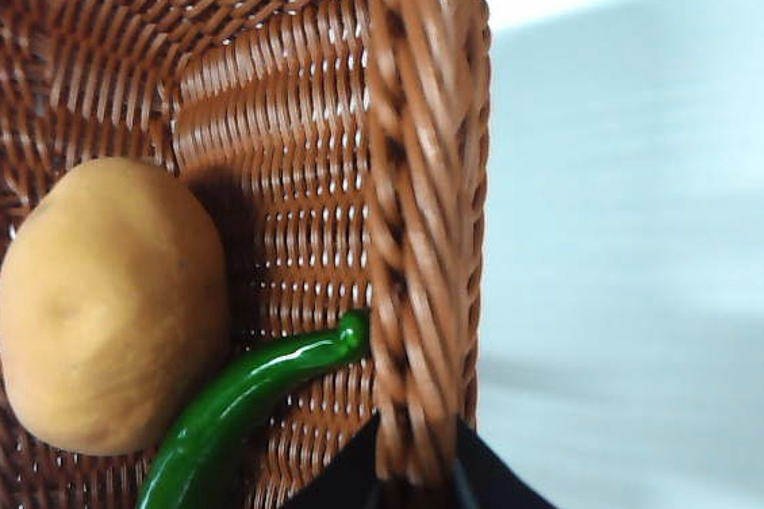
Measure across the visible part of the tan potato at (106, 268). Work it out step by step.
Actual span ≈ 8.3 cm
Opposite edges: (98, 160), (121, 454)
Span in the image = √((121 - 98)² + (454 - 160)²) = 295 px
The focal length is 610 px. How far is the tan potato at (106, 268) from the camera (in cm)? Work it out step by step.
Depth = focal length · actual span / span in the image = 610 · 8.3 / 295 = 17.2 cm
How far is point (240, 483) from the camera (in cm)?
20.5
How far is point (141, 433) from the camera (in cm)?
17.2
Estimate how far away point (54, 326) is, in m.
0.155
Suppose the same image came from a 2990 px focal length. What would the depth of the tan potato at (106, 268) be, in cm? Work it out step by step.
Depth = focal length · actual span / span in the image = 2990 · 8.3 / 295 = 84.1 cm
